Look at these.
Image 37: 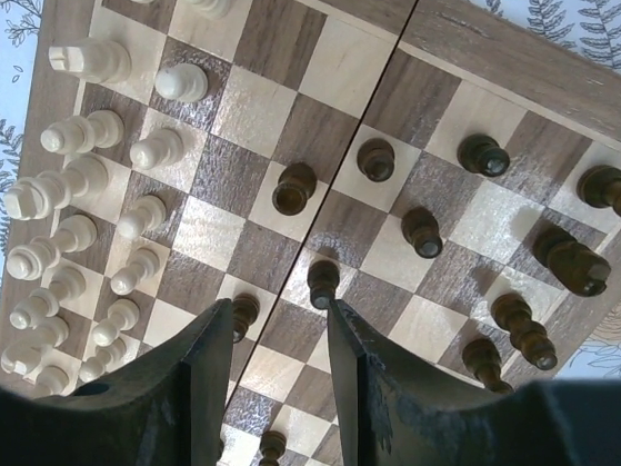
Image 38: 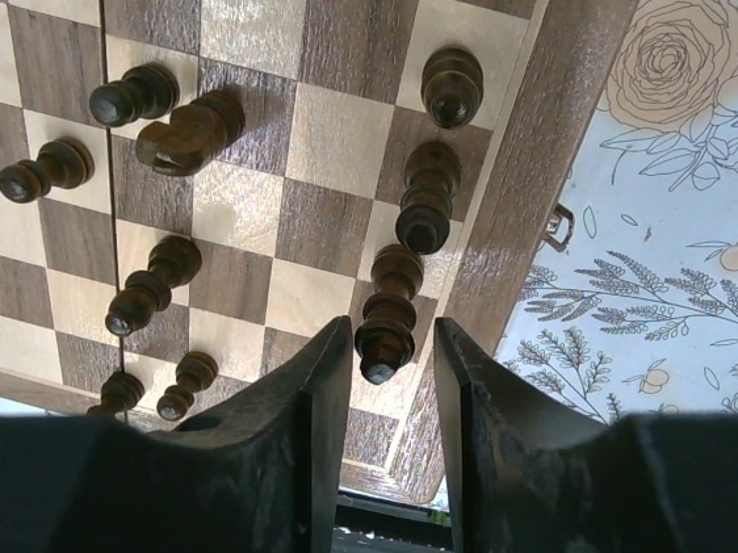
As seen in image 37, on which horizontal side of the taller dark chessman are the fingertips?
left
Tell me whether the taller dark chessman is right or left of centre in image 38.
left
